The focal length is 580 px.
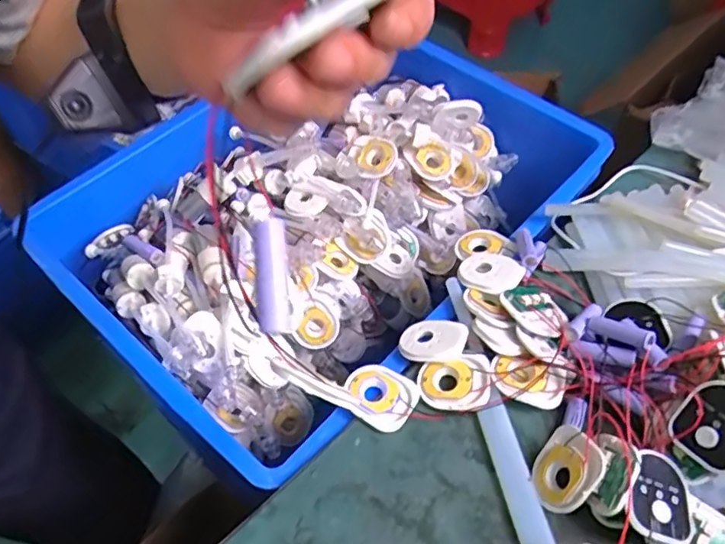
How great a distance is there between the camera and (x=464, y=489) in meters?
0.43

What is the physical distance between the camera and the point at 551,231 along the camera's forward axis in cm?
60.1

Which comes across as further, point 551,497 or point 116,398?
point 116,398

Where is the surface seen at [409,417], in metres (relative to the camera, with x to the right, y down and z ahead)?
(0.037, 0.115, 0.461)

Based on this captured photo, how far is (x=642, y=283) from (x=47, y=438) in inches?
23.84

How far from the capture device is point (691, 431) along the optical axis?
0.41 meters

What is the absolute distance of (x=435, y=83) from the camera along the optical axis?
799 millimetres

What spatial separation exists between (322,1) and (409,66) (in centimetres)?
70.1

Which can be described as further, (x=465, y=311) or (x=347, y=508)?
(x=465, y=311)

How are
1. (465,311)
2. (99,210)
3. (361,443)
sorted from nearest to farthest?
1. (361,443)
2. (465,311)
3. (99,210)

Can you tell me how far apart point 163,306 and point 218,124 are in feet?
0.83

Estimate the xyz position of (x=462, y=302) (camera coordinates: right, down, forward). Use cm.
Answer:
(9.1, 2.8, 52.8)

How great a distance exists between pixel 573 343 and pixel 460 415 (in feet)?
0.36

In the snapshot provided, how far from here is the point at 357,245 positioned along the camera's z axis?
637 mm

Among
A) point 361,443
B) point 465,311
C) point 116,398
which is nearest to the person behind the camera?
point 361,443

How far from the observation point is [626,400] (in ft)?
1.45

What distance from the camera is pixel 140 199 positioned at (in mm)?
692

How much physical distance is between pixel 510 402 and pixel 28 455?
47.3 centimetres

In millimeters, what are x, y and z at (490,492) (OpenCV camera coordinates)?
(94, 163, 430)

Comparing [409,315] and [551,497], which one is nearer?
[551,497]

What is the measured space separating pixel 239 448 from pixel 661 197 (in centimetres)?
46.0

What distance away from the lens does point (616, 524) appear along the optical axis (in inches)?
15.79

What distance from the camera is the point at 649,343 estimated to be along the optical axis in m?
0.44
